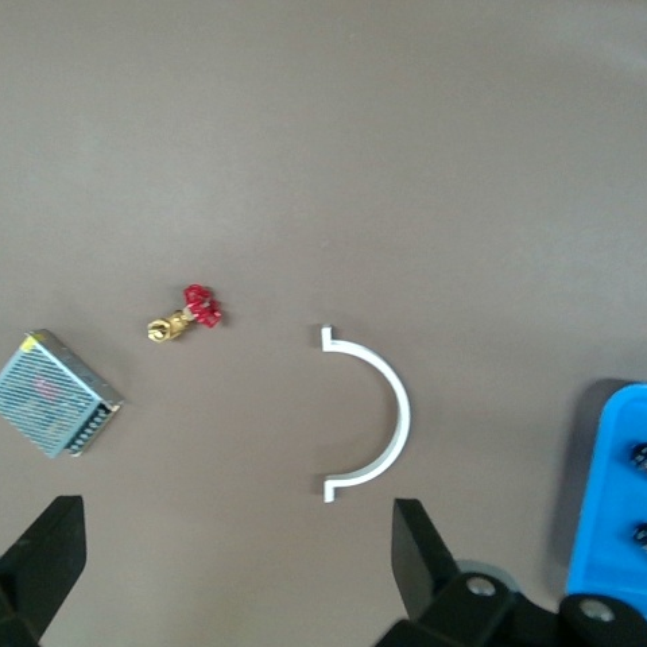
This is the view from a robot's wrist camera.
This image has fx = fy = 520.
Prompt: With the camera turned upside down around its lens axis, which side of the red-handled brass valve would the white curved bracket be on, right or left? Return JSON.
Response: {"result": "left"}

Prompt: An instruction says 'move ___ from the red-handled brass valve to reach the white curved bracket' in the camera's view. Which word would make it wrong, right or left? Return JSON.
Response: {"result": "left"}

